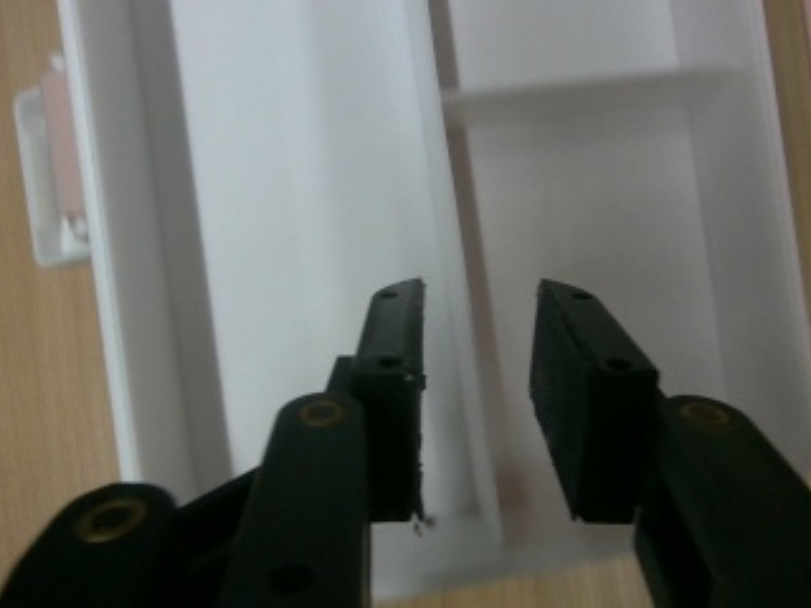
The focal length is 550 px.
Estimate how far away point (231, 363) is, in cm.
14.4
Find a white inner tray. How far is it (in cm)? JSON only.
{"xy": [285, 191], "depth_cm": 14.4}
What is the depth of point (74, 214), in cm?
12.1
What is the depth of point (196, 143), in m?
0.143
